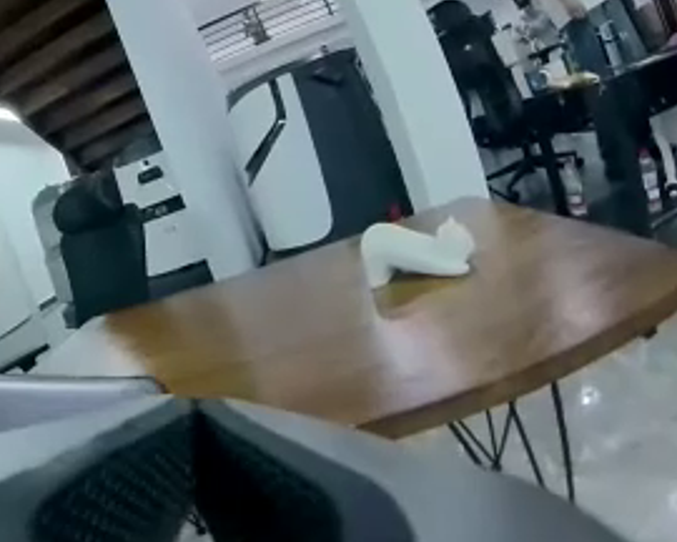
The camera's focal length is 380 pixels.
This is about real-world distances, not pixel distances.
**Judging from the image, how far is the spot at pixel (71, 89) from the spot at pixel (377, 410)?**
Going straight from the spot at pixel (71, 89) to the spot at pixel (377, 410) covers 296 centimetres.

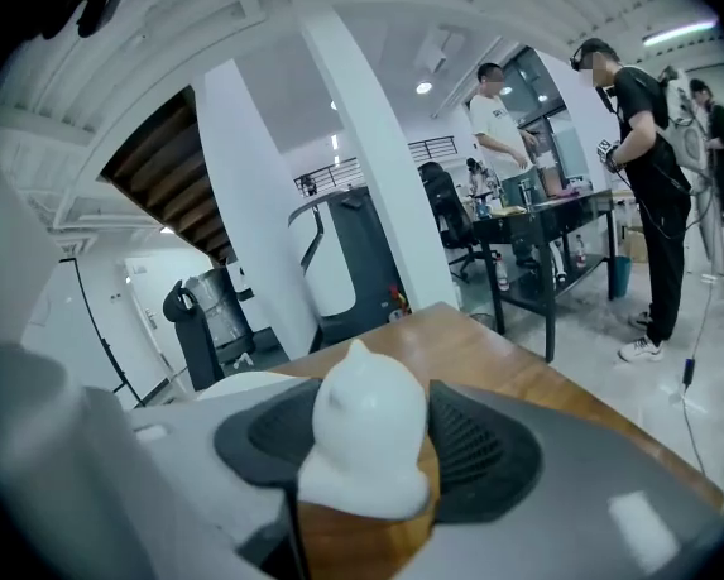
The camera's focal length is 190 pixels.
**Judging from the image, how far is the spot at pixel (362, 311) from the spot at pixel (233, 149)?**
Going straight from the spot at pixel (362, 311) to the spot at pixel (233, 149) covers 161 centimetres.

